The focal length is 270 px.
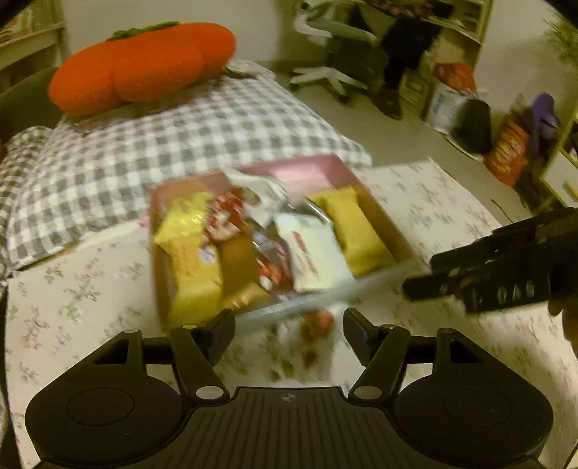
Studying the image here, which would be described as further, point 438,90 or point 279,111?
point 438,90

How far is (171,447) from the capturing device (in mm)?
39

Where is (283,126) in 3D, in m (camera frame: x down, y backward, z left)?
(-0.183, -0.371, 0.010)

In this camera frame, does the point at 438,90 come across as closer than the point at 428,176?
No

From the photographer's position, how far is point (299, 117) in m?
0.391

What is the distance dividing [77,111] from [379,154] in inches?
45.95

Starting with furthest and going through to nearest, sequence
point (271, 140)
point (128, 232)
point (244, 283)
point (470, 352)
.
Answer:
point (271, 140)
point (128, 232)
point (244, 283)
point (470, 352)

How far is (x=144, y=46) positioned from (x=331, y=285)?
16.76 inches

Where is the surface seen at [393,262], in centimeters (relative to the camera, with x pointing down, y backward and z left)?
(1.4, -28.3, -11.4)

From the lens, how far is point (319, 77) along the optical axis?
1551mm

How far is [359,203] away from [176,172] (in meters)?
0.239

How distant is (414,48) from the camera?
114.7 cm

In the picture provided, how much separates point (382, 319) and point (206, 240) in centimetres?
19.6

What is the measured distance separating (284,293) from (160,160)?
0.236 meters

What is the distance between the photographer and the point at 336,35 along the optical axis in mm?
1197

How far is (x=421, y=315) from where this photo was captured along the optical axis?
26.8 centimetres

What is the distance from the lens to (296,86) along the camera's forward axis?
1.541 m

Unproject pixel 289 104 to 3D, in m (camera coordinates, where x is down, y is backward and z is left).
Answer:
(-0.249, -0.415, 0.001)

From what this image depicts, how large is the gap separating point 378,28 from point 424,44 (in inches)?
12.19

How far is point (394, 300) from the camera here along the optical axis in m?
0.278

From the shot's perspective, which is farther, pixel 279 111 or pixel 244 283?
pixel 279 111

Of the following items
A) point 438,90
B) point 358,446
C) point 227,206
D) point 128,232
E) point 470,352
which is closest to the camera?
point 358,446

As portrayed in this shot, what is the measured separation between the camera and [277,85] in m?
0.515
